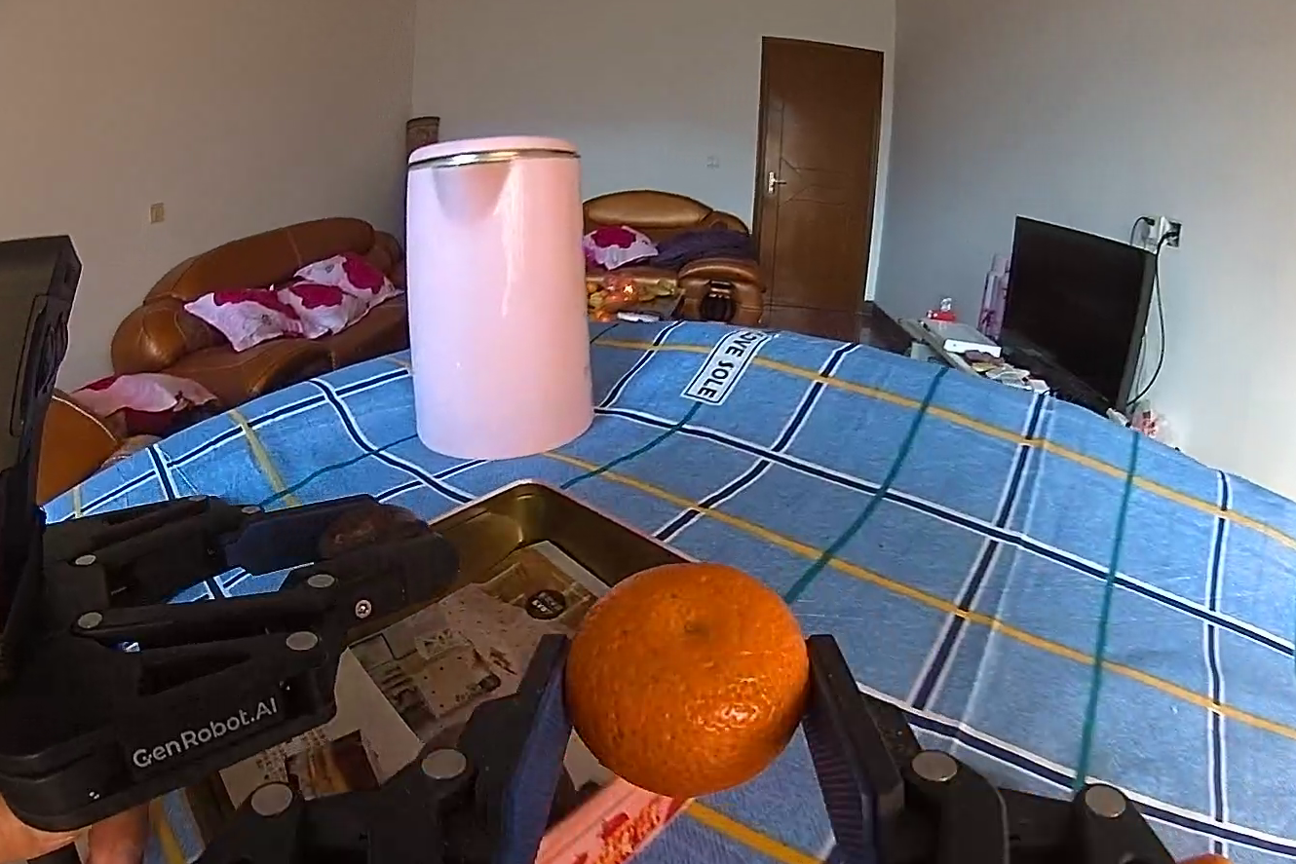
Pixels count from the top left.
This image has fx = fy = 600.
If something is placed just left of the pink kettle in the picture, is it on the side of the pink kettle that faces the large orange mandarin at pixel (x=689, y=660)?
No.
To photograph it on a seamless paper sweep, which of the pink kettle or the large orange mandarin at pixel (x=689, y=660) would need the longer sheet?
The pink kettle.
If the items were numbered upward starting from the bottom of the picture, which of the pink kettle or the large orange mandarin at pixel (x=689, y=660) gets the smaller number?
The large orange mandarin.
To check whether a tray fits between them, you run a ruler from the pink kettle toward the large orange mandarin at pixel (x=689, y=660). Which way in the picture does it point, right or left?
Right.
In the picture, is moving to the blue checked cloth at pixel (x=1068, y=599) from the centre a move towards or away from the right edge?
Towards.
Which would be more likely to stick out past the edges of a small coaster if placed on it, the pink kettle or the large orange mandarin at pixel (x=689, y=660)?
The pink kettle.
